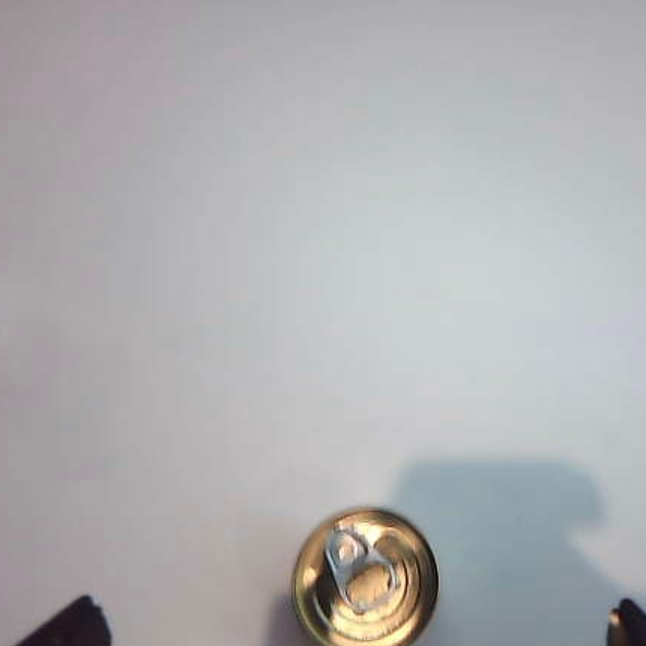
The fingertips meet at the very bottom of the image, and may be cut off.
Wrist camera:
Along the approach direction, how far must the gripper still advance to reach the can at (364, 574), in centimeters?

About 11.1 centimeters along the axis.

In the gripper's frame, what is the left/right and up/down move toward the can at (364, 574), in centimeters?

Shift 1.6 centimeters left and 11.8 centimeters down.

